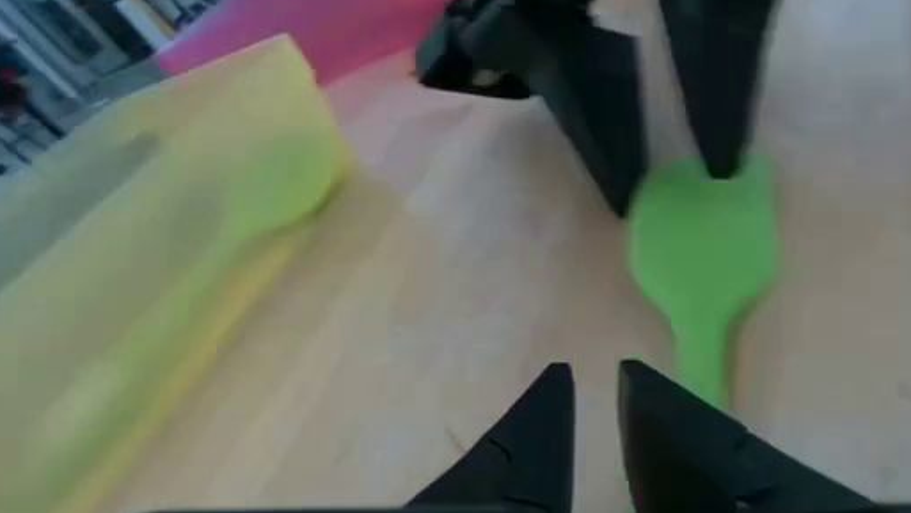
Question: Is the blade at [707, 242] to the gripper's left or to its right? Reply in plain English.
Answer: Right, that's it.

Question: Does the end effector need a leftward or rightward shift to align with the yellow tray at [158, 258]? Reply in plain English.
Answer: Left, judging by the image.

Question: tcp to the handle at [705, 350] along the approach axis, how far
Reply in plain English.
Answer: It's 12 millimeters.

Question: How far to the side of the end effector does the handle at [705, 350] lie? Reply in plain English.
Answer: 26 millimeters right to line up with the handle at [705, 350].

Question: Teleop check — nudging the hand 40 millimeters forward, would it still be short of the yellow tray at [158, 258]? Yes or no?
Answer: Yes

